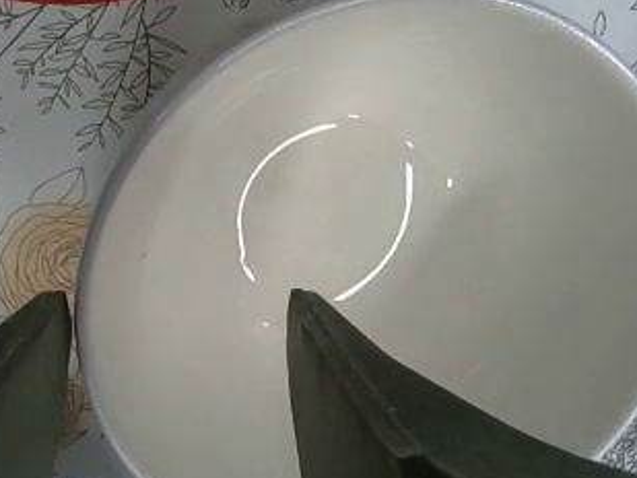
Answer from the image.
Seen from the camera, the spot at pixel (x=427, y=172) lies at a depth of 19.6 cm.
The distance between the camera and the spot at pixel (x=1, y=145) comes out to 18.8 cm.
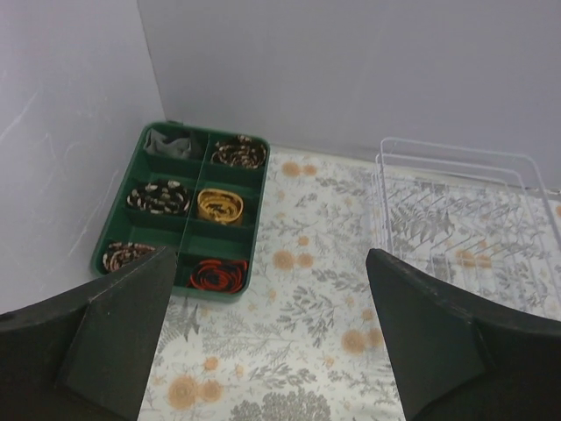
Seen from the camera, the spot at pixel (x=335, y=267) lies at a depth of 63.2 cm.
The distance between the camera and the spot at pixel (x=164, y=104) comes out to 70.1 cm.
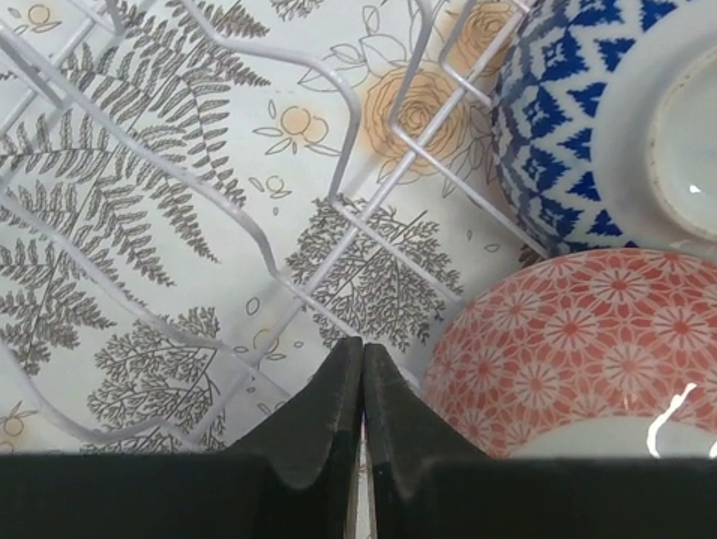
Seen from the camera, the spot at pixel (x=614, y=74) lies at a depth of 14.4 cm.
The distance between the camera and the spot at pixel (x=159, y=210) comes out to 21.4 cm.
